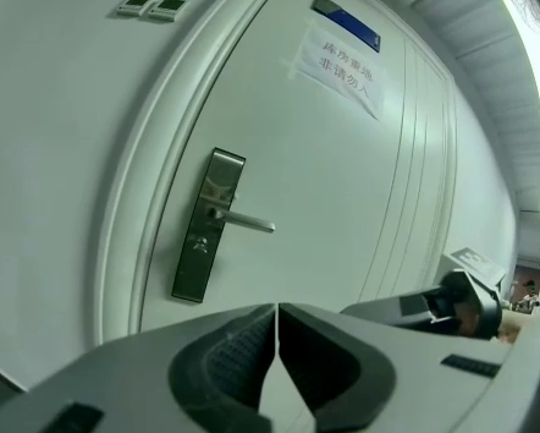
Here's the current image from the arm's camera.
Operator: For this image, determine the depth of the lock plate. A rough figure will do.
Robot: 0.37 m
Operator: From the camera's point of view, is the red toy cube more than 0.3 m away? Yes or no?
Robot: There isn't a red toy cube in this view.
Operator: What's the range from the camera to the paper notice? A rough figure will do.
Robot: 0.44 m
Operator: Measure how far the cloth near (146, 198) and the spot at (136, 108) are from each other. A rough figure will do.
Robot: I can't tell, because I don't see any cloth.
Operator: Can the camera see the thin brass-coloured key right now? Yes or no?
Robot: No
